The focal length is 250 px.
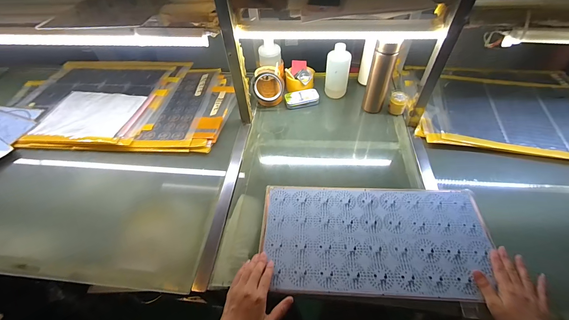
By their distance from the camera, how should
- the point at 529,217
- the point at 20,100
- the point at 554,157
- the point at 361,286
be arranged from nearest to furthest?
the point at 361,286
the point at 554,157
the point at 529,217
the point at 20,100

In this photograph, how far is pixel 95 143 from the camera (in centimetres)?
75.6

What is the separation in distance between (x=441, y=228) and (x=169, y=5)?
0.81 m

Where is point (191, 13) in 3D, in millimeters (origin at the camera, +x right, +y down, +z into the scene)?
(-229, -363, 625)

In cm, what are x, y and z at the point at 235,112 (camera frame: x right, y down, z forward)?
(-16.5, -16.0, 85.1)

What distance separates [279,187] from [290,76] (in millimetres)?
429

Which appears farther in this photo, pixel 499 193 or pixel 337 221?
pixel 499 193

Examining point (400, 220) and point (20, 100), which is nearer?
point (400, 220)

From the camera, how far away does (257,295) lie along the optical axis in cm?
44.8

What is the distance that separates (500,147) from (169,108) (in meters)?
1.01

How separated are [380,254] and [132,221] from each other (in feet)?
1.94

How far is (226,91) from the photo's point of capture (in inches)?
37.09

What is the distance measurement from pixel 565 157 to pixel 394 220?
0.50 metres

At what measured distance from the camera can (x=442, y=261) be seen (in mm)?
511

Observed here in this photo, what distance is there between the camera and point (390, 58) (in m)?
0.68

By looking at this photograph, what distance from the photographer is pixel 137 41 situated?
617mm

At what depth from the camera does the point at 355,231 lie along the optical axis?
1.841 ft

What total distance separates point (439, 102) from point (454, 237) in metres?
0.49

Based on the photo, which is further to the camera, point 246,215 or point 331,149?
point 331,149

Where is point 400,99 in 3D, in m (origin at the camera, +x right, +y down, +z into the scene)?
(0.363, -0.190, 0.792)

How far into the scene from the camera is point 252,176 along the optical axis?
68.1 centimetres

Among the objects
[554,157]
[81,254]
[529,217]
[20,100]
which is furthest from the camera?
[20,100]

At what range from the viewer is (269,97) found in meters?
0.85
